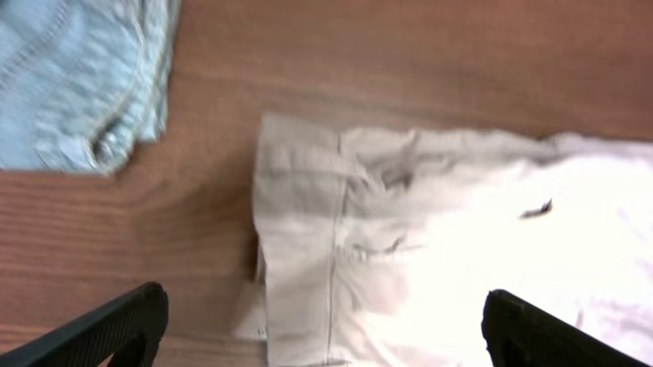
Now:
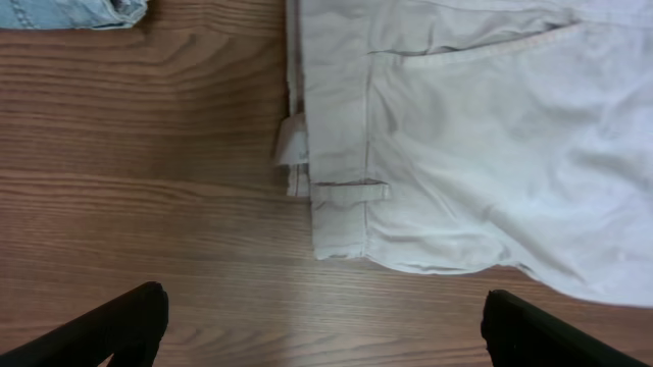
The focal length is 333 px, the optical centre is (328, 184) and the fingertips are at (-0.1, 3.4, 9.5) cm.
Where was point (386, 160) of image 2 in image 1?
[349, 336]
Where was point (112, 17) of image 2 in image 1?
[93, 168]
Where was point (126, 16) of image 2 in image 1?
[103, 164]
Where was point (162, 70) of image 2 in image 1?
[125, 211]
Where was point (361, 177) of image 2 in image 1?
[323, 358]
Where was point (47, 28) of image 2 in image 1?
[13, 168]
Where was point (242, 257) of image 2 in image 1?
out of view
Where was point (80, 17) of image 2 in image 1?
[55, 163]
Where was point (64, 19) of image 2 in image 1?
[37, 163]
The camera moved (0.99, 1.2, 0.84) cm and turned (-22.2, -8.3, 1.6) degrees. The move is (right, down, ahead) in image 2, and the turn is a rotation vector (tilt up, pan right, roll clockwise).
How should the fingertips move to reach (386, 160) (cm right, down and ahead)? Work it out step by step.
Match in image 1: (349, 336)
Lens distortion: too large to triangulate
Estimated depth ≈ 29.1 cm
Right of the camera = (x - centre x) × depth / focal length = (386 - 328) × 29.1 / 333 = 5.1 cm
Down from the camera = (y - centre y) × depth / focal length = (160 - 184) × 29.1 / 333 = -2.1 cm
Offset = (right, down, depth) - fingertips = (5.1, -2.1, 29.1) - (-0.1, 3.4, 9.5) = (5.2, -5.5, 19.6) cm
Would closing now pinch that exact spot? no
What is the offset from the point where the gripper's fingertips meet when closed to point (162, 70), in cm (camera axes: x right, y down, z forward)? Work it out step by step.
Match in image 1: (125, 211)
Lens distortion: small
With the camera's turn undone = (125, 211) rotated by (22.2, 8.3, -1.6) degrees = (179, 86)
Shift in x = 179 - 162 = 17 px
Pixels from centre = 179 - 328 = -149 px
Depth = (focal length × move right - pixels from centre × move ahead) / shift = (333 × 0.99 - (-149) × 0.84) / 17 = (329.67 - (-125.16)) / 17 = 454.83 / 17 = 26.8 cm
Right of the camera ≈ -13.5 cm
Down from the camera ≈ -9.3 cm
Offset = (right, down, depth) - fingertips = (-13.5, -9.3, 26.8) - (-0.1, 3.4, 9.5) = (-13.4, -12.7, 17.3) cm
Would closing now pinch that exact spot? no
